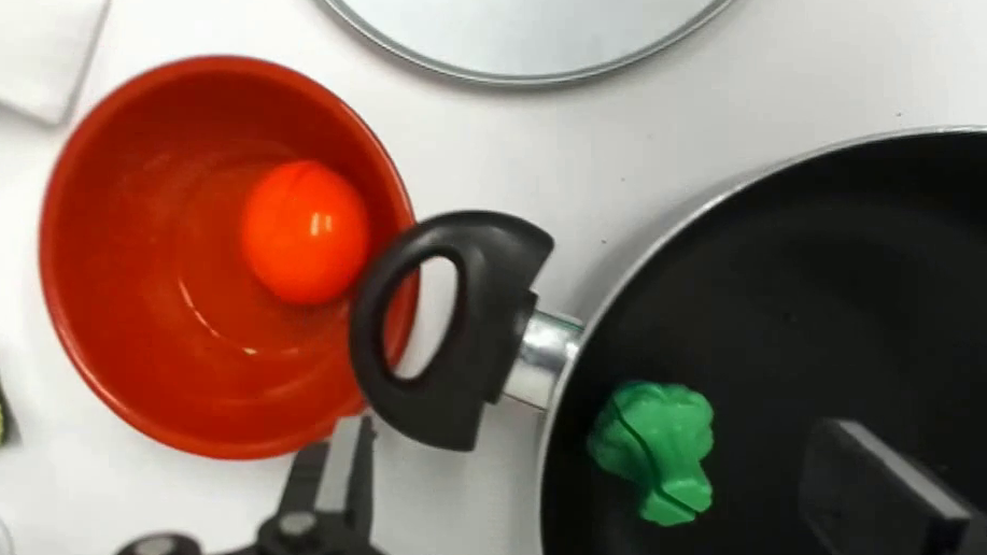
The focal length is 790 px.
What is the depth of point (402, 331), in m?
0.313
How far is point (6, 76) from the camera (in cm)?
35.4
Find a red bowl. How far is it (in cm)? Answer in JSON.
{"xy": [146, 290], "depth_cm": 37.0}
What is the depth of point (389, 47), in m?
0.340
